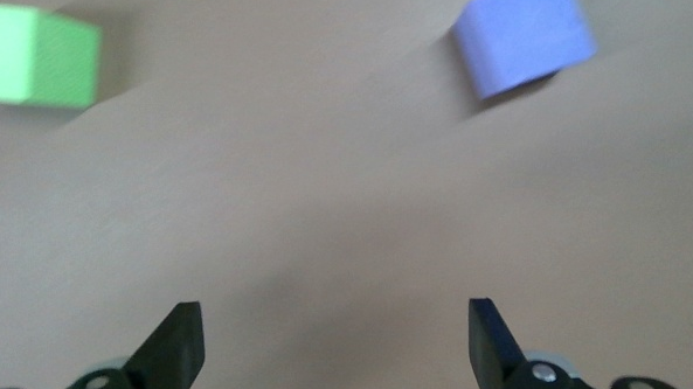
Toward the green block at pixel <43, 51>: must the light blue block at pixel <521, 33> shift left or right in the frame? left
Is 10 inches forward too far, in the sense that the gripper's fingertips would go past the light blue block at pixel <521, 33>? Answer yes or no. Yes
Which vertical image direction gets the gripper lined up with the light blue block at pixel <521, 33>? up
To narrow the gap to the green block at pixel <43, 51>, which vertical direction should the gripper move in the picture? up
